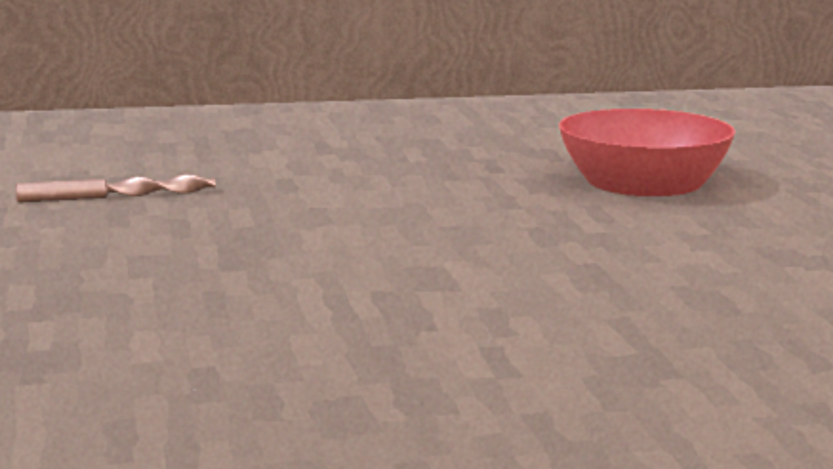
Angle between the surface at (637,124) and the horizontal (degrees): 68
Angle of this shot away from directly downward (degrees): 73
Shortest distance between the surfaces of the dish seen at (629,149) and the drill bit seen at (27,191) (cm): 15.4
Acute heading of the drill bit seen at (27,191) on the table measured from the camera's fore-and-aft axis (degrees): 77
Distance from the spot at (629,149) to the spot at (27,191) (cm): 25.5
